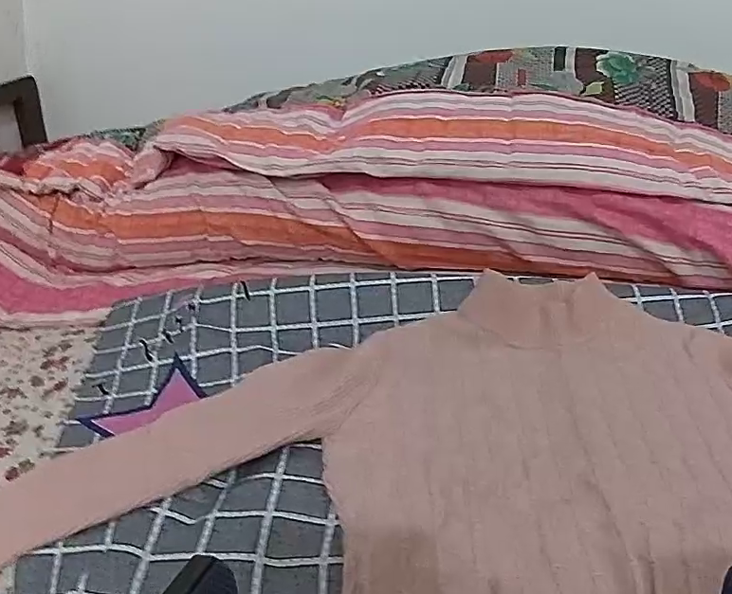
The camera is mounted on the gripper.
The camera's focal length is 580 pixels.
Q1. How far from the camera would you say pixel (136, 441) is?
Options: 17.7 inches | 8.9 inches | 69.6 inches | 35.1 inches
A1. 17.7 inches

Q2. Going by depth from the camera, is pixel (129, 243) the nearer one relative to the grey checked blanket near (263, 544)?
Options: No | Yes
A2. No

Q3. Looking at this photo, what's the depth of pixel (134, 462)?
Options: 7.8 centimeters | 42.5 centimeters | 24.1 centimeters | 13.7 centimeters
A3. 42.5 centimeters

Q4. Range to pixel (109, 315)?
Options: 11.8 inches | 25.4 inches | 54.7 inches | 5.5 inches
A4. 25.4 inches

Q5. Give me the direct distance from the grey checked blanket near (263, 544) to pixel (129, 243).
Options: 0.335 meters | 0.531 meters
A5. 0.531 meters

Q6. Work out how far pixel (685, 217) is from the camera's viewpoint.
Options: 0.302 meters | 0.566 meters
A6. 0.566 meters

